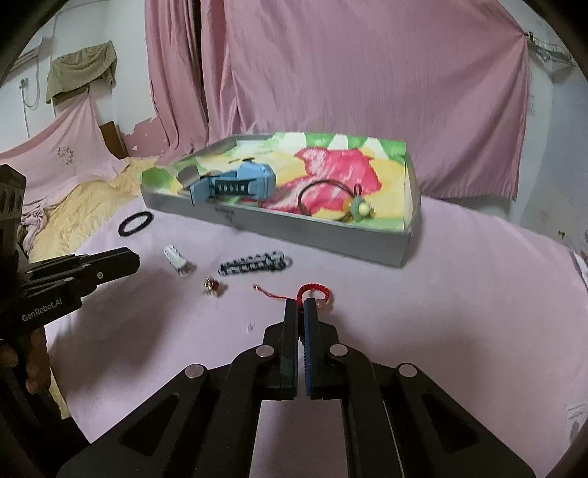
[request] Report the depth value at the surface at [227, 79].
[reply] 81.2 centimeters.
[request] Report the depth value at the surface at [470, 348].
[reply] 11.2 centimeters.
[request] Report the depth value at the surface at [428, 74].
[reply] 58.4 centimeters.
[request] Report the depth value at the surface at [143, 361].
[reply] 12.0 centimeters.
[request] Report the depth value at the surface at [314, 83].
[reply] 77.2 centimeters.
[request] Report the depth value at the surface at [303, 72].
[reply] 75.2 centimeters.
